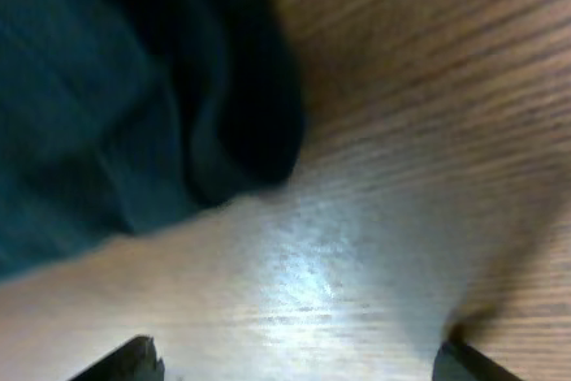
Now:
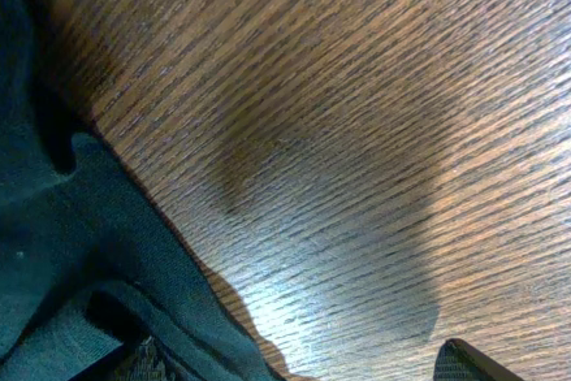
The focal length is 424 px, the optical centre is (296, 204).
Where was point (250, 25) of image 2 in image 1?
out of view
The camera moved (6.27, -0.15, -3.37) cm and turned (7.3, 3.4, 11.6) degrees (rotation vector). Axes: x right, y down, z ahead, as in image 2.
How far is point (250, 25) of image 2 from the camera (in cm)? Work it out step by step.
Same point in image 1: out of view, so can't triangulate
Depth by eye ≈ 7.5 cm
